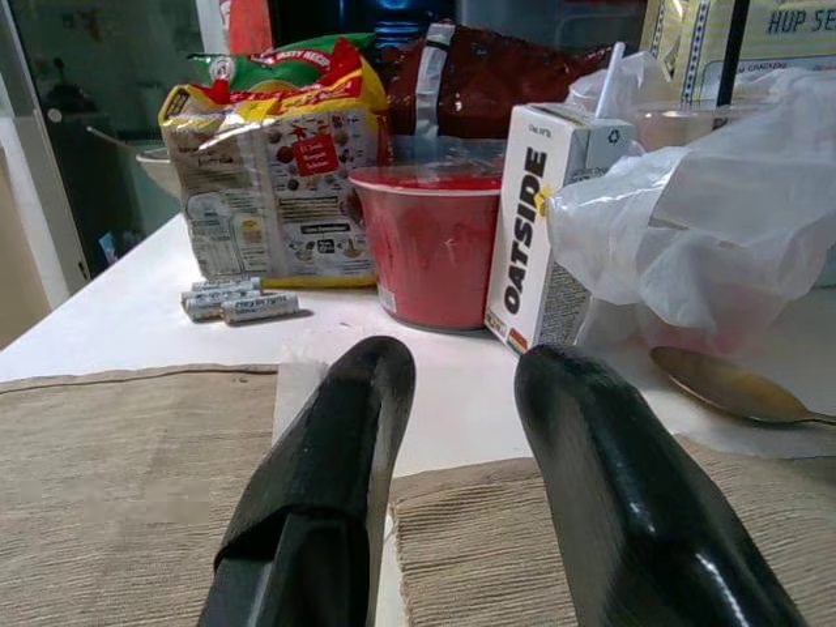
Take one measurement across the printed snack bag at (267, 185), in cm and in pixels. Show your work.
Physical span: about 15.1 cm
Opposite edges: (185, 207), (388, 153)
Apparent span = sqrt((388 - 185)^2 + (207 - 153)^2) = 210 px
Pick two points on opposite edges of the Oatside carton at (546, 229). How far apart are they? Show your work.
Physical span: about 12.1 cm
Opposite edges: (516, 348), (576, 112)
Apparent span = sqrt((576 - 516)^2 + (348 - 112)^2) = 244 px
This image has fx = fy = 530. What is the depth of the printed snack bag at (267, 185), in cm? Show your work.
Distance = focal length * physical span / apparent span = 530 * 15.1 / 210 = 38.1 cm
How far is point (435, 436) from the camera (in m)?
0.224
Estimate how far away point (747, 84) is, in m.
0.262
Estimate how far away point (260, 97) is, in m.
0.385
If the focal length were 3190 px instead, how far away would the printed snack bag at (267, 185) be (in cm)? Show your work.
Distance = focal length * physical span / apparent span = 3190 * 15.1 / 210 = 229.4 cm
